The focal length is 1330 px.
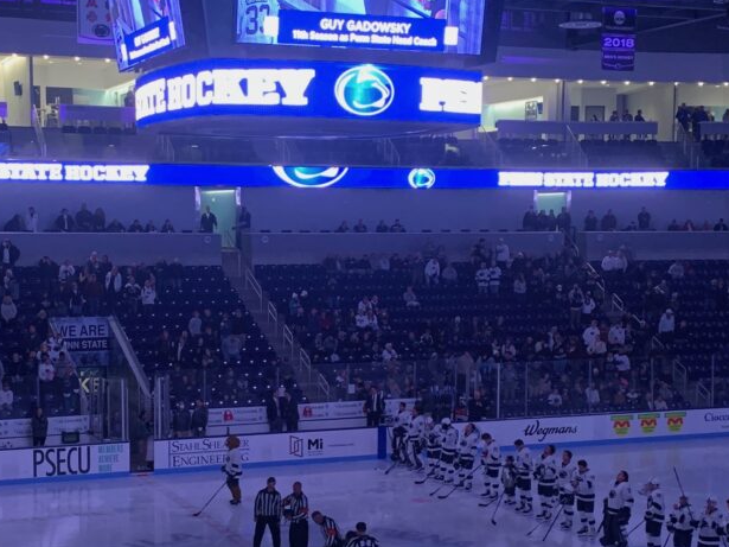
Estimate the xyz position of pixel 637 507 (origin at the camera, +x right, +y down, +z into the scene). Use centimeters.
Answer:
(472, 406, 2306)

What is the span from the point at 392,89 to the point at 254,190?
944 inches

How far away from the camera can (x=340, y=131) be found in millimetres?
15675

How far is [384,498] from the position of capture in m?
23.9

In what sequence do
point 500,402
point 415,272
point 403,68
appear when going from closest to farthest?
point 403,68
point 500,402
point 415,272

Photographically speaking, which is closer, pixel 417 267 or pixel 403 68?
pixel 403 68

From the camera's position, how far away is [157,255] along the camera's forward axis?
35727 millimetres

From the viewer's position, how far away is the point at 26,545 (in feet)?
64.6

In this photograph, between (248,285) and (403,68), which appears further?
(248,285)

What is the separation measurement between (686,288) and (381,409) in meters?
12.2

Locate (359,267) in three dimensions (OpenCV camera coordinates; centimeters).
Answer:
(-14, -14, 3590)

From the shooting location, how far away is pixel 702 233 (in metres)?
42.3

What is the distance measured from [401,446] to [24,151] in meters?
11.6

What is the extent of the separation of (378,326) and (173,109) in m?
18.2

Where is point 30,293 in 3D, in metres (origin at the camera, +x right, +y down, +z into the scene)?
(-7.90, 0.49, 31.32)

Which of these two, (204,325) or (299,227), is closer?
(204,325)

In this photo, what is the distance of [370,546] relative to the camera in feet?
50.3

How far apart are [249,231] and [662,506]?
1964cm

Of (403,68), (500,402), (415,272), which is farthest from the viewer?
(415,272)

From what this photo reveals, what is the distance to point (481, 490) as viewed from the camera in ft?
78.9

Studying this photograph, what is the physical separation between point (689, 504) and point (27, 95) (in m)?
23.9

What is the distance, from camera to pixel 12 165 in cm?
3077

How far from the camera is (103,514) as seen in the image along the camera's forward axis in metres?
22.2
